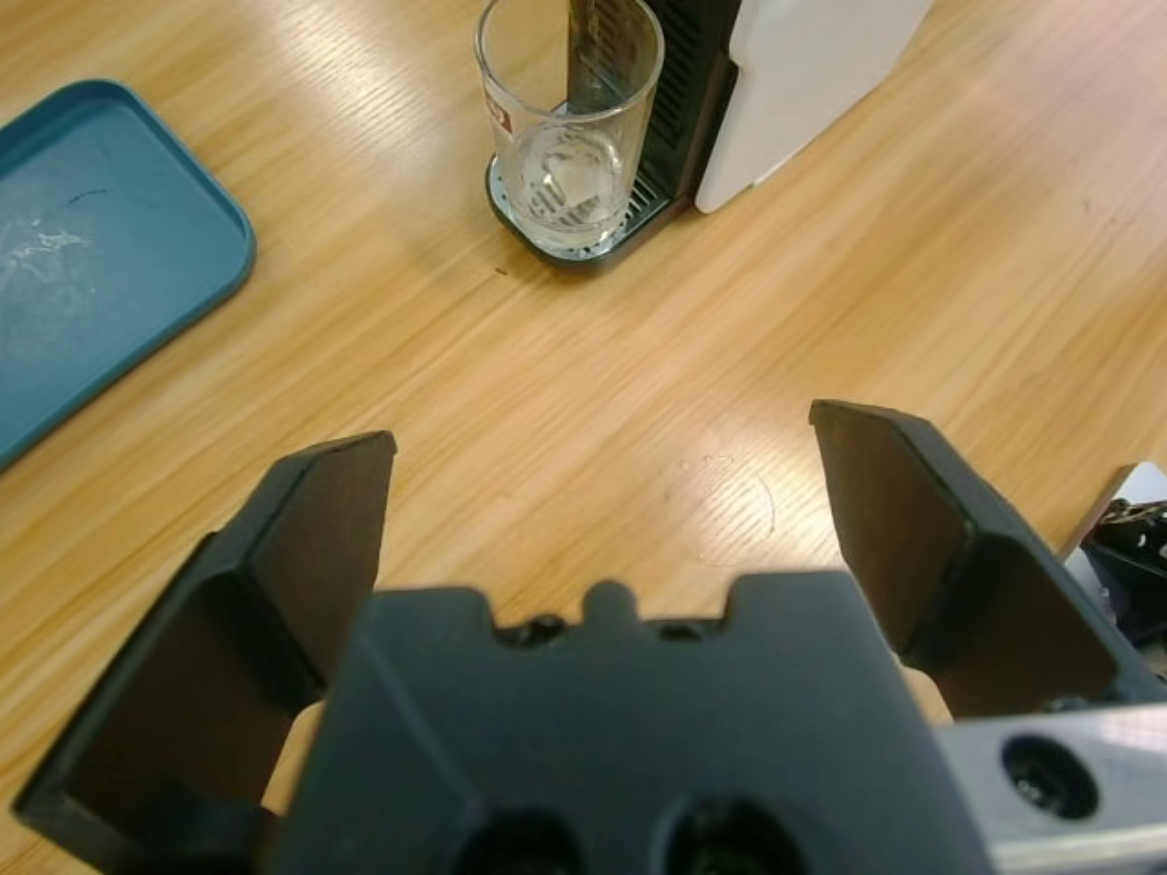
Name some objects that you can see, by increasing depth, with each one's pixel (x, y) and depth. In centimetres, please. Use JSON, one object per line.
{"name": "black and white coffee machine", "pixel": [743, 86], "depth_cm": 22.8}
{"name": "clear glass cup", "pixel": [569, 86], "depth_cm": 28.3}
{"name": "blue tray", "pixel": [115, 239], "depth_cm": 28.5}

